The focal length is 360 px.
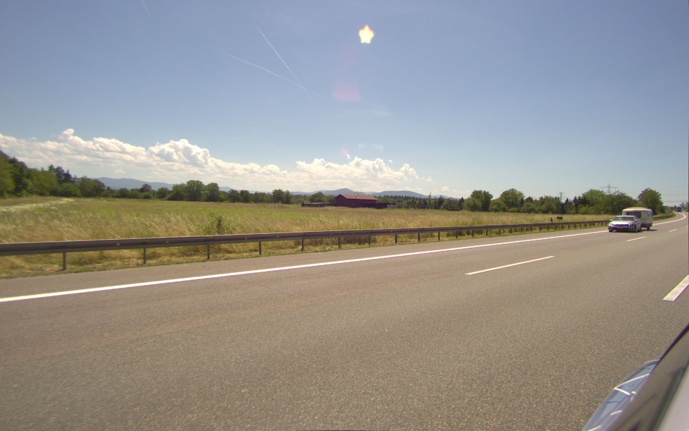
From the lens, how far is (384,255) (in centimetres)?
1319

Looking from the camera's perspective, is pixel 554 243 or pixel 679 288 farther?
pixel 554 243

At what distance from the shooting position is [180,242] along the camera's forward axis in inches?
452

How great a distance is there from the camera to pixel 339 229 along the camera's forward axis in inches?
621

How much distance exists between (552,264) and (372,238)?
10.8 meters

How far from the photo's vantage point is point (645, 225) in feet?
105

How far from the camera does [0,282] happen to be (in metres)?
7.78

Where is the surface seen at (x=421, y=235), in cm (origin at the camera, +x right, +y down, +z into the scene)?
(520, 150, 2277)

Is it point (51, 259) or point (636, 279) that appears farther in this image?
point (51, 259)

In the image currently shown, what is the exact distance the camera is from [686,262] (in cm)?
1070

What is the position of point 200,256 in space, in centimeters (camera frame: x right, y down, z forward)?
(-495, 156, 1267)

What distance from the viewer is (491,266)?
985cm

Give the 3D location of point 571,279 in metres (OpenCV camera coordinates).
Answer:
(5.22, 1.48, 8.03)

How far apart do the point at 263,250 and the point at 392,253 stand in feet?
16.8

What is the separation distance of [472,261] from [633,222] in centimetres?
2800

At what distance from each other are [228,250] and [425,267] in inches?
326

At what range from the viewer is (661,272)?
8912 millimetres

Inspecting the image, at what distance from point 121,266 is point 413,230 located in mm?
13681

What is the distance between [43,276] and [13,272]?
1.09 metres

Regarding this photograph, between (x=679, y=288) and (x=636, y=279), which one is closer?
(x=679, y=288)

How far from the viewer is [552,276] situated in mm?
8397

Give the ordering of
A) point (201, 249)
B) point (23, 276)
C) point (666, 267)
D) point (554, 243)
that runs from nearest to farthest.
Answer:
1. point (23, 276)
2. point (666, 267)
3. point (201, 249)
4. point (554, 243)

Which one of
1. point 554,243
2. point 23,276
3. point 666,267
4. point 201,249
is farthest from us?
point 554,243
